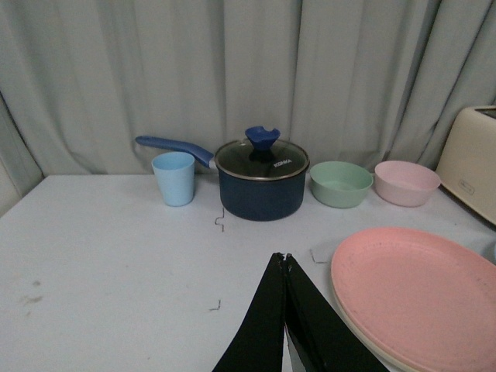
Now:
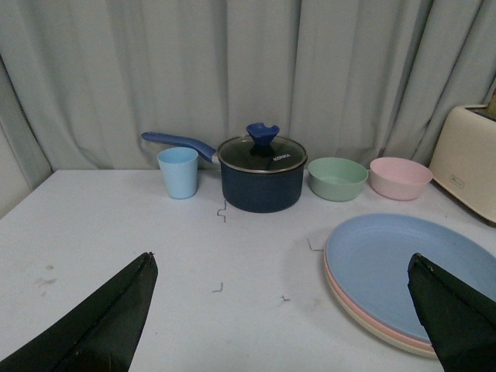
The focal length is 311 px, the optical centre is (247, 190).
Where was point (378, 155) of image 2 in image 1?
[383, 158]
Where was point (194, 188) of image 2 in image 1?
[190, 195]
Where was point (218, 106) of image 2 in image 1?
[216, 109]
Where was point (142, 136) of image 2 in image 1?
[136, 140]
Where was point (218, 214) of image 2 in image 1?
[216, 223]
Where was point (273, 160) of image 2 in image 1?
[274, 166]
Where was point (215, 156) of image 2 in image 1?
[212, 161]
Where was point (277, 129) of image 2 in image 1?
[278, 133]
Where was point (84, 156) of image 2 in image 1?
[75, 161]
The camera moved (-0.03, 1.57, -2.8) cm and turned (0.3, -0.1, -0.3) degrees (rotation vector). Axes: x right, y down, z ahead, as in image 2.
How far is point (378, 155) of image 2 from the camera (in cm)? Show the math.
Match in image 1: (383, 158)
Lens distortion: small
Corrected for the turn = (383, 158) rotated by (-0.3, 0.1, 0.3) degrees = (384, 160)
Parallax in x = 384 − 378 = 6 px, too small to triangulate
Depth ≈ 68.8 cm
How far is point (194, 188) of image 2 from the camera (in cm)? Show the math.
Match in image 1: (190, 195)
Lens distortion: small
Corrected for the turn = (190, 195) rotated by (-0.3, 0.1, 0.3) degrees = (191, 196)
Parallax in y = 196 − 188 = 8 px, too small to triangulate
Depth ≈ 61.9 cm
